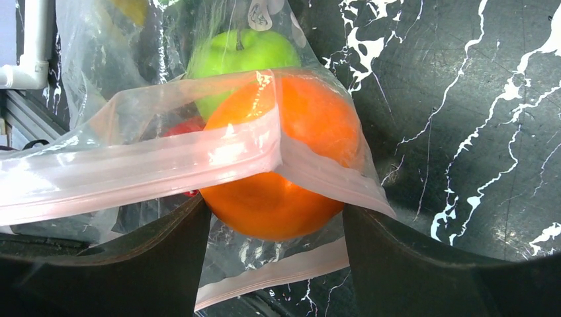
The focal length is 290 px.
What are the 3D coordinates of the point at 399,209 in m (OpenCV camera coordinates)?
(0.086, 0.035, 0.208)

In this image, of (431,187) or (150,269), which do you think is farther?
(431,187)

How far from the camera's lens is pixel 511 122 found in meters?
0.168

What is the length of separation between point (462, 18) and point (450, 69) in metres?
0.029

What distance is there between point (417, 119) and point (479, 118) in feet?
0.116

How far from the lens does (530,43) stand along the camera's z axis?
6.22 inches

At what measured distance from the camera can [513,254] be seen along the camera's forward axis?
177mm

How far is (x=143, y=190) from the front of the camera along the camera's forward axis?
7.6 centimetres

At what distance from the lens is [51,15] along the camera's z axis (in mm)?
421

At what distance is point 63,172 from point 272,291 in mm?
250

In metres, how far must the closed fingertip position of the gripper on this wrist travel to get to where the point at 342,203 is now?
0.037

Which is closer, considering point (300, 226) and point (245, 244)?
point (300, 226)

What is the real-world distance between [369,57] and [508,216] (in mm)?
136

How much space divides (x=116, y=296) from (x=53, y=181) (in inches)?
1.34

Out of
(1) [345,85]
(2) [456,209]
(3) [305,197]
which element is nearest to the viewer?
(3) [305,197]

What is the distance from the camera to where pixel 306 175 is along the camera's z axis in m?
0.094

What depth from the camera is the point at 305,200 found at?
0.373 feet

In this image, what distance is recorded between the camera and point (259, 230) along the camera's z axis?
0.122m

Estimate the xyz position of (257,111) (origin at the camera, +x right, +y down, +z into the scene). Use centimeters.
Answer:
(-0.8, -1.8, 10.4)

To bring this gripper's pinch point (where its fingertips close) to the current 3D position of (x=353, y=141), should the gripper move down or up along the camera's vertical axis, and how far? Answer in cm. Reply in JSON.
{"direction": "up", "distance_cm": 2.7}

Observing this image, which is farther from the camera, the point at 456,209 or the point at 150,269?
the point at 456,209

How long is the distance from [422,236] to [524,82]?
13.7 cm

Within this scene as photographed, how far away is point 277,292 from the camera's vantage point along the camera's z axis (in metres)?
0.280

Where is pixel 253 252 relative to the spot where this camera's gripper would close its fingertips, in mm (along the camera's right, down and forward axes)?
(-26, 71, 133)

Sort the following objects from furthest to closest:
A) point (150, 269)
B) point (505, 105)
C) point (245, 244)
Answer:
point (245, 244) > point (505, 105) > point (150, 269)

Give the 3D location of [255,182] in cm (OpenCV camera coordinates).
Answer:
(-1.0, 0.8, 11.1)

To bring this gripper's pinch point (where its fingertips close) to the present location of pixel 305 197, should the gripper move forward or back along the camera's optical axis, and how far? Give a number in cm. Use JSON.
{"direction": "back", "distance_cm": 3.6}
